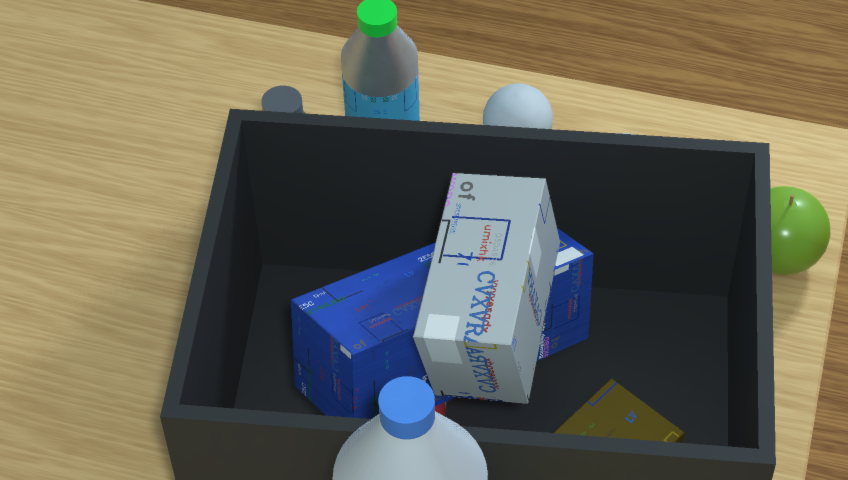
From where this photo was taken, how far away is the box seen at (488, 288)?
=> 1.15 meters
The bottle seen at (380, 66): more than 3 meters from the lens or not? Return a boolean.
=> False
Which one's nearer, the spot at pixel (250, 369) or the spot at pixel (514, 275)?
=> The spot at pixel (514, 275)
Tell me the distance between the spot at pixel (306, 375) and the bottle seen at (380, 66).
=> 0.28 meters
Report the depth value at the ball seen at (518, 108).
=> 1.44 meters
what is distance between the spot at pixel (770, 348) and the box seen at (488, 288)
=> 0.18 meters
Could you figure out which of the spot at pixel (632, 465) and the spot at pixel (384, 255) is farther away?
=> The spot at pixel (384, 255)
Range to the spot at pixel (597, 425)?
=> 1.29 meters
